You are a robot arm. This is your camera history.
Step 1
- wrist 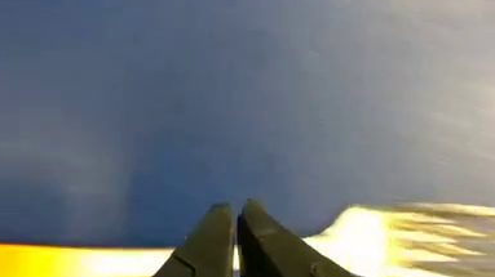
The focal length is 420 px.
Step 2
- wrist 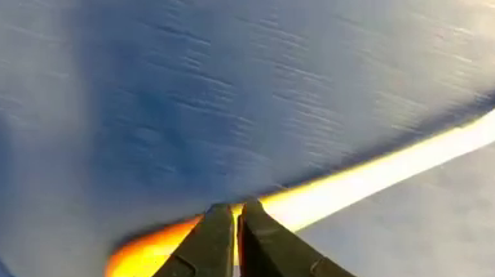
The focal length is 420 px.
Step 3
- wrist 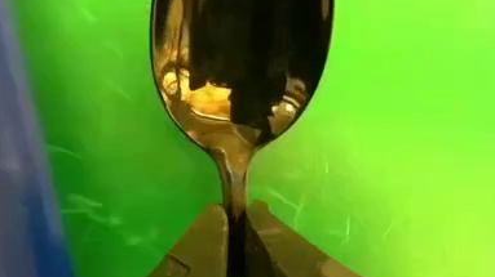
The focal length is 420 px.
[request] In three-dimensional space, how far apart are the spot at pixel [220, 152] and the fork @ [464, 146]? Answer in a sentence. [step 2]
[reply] My estimate is 76mm.
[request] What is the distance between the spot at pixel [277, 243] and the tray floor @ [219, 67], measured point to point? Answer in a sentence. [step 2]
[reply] That's roughly 52mm.
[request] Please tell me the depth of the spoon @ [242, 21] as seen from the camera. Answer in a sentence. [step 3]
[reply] The spoon @ [242, 21] sits about 100mm away.
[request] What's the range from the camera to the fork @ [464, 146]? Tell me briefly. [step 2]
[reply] About 136mm.
